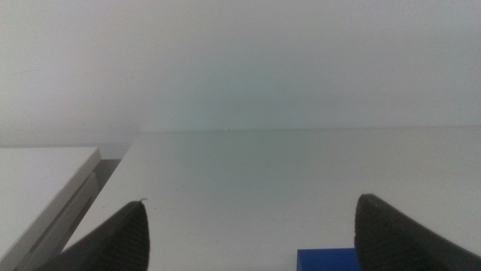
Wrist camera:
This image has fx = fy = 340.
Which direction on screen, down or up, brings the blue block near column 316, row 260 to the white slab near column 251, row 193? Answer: Up
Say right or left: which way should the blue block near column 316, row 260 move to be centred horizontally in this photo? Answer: Left
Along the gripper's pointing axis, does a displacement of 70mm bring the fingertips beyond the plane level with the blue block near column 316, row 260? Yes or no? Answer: No
